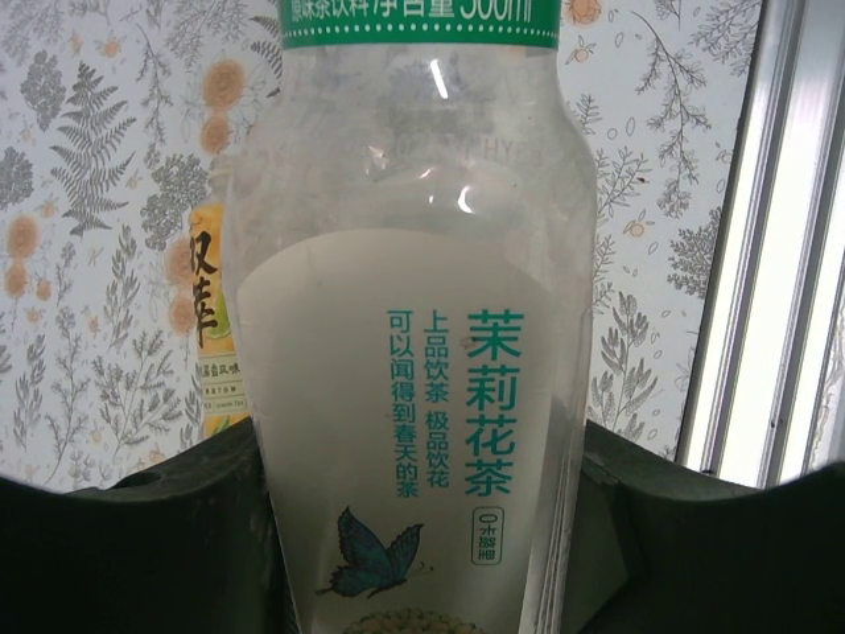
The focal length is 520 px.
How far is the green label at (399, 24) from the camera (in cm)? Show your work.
True size ~ 3.9 cm
Opposite edges: (281, 24), (559, 24)
Size in pixels = 559 - 281 = 278 px
Distance = focal length * true size / size in pixels = 520 * 3.9 / 278 = 7.3 cm
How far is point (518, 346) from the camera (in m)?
0.066
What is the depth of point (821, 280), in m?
0.285
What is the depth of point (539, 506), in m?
0.079
